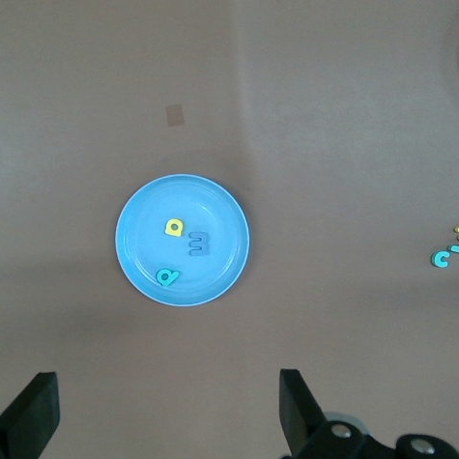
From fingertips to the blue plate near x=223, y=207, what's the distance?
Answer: The separation between the fingertips and the blue plate measures 16 inches.
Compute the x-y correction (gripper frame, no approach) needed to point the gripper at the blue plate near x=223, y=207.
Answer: Aligning the claw with the blue plate near x=223, y=207 in the end effector's frame takes 2 inches right and 3 inches up.
